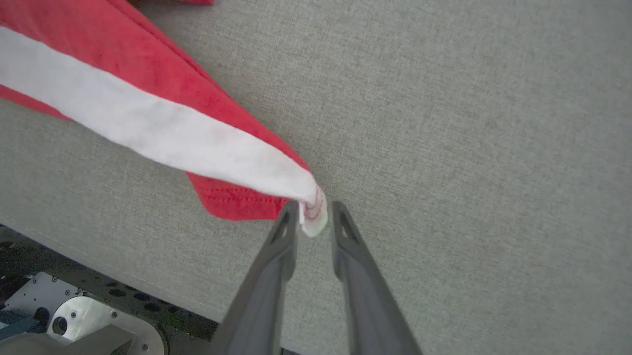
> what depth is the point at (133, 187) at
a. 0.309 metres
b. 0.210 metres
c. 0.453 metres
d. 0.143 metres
d
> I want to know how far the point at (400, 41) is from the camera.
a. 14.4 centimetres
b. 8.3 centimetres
a
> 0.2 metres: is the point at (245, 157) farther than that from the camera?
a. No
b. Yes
a
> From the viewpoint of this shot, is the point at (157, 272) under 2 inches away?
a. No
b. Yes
a
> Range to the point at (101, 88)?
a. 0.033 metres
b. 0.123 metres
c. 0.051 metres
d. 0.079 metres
b
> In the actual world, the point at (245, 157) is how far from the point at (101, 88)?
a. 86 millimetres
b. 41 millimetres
a
